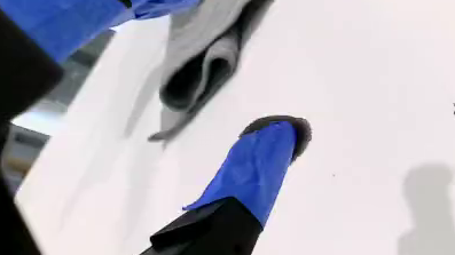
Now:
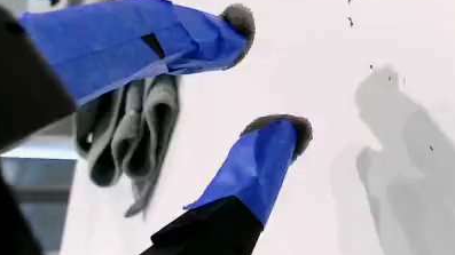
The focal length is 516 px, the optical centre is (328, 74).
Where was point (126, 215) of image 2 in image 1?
[149, 138]
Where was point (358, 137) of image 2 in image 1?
[421, 223]
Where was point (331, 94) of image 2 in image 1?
[408, 164]
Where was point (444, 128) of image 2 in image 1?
out of view
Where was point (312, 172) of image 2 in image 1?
[360, 222]
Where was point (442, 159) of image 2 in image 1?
out of view
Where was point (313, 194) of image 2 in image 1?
[353, 244]
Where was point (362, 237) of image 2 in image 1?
out of view
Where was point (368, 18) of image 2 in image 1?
out of view
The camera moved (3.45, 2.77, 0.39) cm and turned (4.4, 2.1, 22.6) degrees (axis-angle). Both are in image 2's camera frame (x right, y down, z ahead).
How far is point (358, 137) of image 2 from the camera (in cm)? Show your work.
Same point in image 1: (421, 223)
Lens distortion: small
With the camera's turn undone = (421, 223) rotated by (-4.4, -2.1, -22.6) degrees = (462, 220)
Shift in x = 462 - 358 = 104 px
Pixels from centre = 462 - 328 = 134 px
Depth = (focal length × move right - pixels from centre × move ahead) / shift = (516 × 3.45 - 134 × 0.39) / 104 = (1780.2 - 52.26) / 104 = 1727.94 / 104 = 16.6 cm
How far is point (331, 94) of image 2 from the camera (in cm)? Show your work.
Same point in image 1: (408, 164)
Lens distortion: small
With the camera's turn undone = (408, 164) rotated by (-4.4, -2.1, -22.6) degrees = (427, 169)
Shift in x = 427 - 331 = 96 px
Pixels from centre = 427 - 328 = 99 px
Depth = (focal length × move right - pixels from centre × move ahead) / shift = (516 × 3.45 - 99 × 0.39) / 96 = (1780.2 - 38.61) / 96 = 1741.59 / 96 = 18.1 cm
